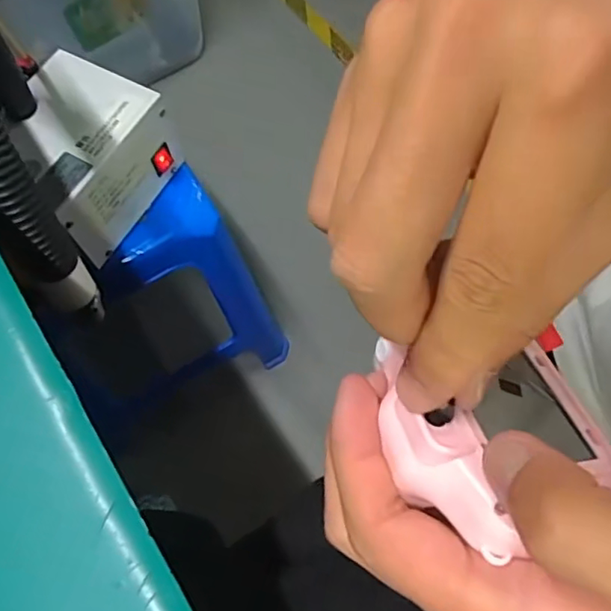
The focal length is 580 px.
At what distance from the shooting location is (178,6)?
1.131m

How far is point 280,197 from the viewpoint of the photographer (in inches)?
46.39

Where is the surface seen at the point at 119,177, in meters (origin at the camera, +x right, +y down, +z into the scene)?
(-0.179, -0.123, 0.555)

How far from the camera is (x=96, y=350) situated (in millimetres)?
857

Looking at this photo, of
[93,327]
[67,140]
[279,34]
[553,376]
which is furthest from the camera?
[279,34]

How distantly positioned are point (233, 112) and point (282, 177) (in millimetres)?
178

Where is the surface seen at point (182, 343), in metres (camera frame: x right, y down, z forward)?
(-0.207, 0.064, 0.973)

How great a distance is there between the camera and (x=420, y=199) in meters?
0.116

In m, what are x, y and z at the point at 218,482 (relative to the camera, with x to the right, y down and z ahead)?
(-0.127, 0.258, 0.842)

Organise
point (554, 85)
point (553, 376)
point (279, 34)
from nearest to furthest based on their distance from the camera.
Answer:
point (554, 85), point (553, 376), point (279, 34)

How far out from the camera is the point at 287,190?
3.933 ft

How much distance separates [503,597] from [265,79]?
1.288 m

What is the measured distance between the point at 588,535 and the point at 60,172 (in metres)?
0.521

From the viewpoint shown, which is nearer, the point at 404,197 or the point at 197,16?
the point at 404,197

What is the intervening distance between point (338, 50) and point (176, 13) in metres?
0.377

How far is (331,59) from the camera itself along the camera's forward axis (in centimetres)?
135.5

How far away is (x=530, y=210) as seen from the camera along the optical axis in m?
0.113

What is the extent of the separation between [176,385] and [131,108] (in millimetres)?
497

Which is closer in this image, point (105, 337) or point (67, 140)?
point (67, 140)

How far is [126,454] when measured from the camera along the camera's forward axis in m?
0.797

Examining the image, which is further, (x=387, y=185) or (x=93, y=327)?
(x=93, y=327)

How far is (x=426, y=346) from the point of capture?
14.1 cm

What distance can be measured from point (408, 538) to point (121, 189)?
499 mm
